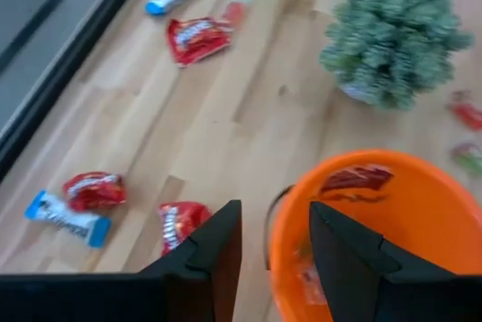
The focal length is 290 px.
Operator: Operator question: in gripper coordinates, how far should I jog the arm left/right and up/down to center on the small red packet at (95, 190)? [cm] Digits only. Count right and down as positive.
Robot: [-18.1, 8.3]
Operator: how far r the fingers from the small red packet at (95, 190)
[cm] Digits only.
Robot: 27.7
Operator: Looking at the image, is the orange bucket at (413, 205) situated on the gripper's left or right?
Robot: right
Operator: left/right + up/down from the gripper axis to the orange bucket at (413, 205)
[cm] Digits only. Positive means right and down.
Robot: [13.4, 6.8]
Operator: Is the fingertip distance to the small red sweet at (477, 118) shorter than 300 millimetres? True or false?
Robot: false
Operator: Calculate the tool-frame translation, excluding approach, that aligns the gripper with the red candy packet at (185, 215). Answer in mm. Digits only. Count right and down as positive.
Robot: [-81, 106]
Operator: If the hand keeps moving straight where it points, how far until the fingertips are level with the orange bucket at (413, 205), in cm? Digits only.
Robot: 13.3
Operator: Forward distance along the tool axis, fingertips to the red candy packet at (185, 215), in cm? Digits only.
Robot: 18.0
